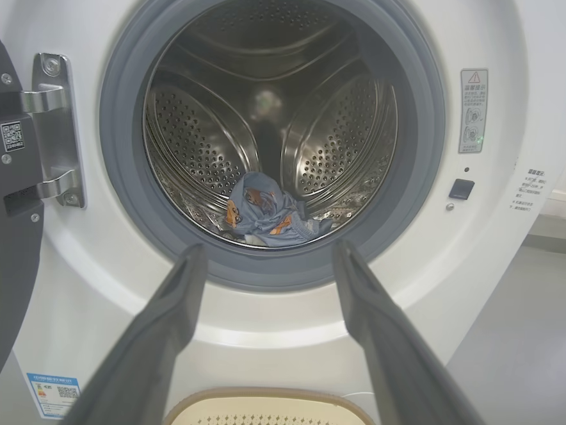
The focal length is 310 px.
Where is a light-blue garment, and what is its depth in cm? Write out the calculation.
Location: (266, 213)
Opposite edges: (260, 239), (290, 195)
Apparent span = √((290 − 260)² + (239 − 195)²) = 53 px
Physical span ≈ 8.0 cm
Depth = focal length × physical span / apparent span = 310 × 8.0 / 53 = 46.8 cm
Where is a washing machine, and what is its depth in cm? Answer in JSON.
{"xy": [112, 88], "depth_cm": 25.2}
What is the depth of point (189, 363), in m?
0.383
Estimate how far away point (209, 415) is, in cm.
39.7
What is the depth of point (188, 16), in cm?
23.5
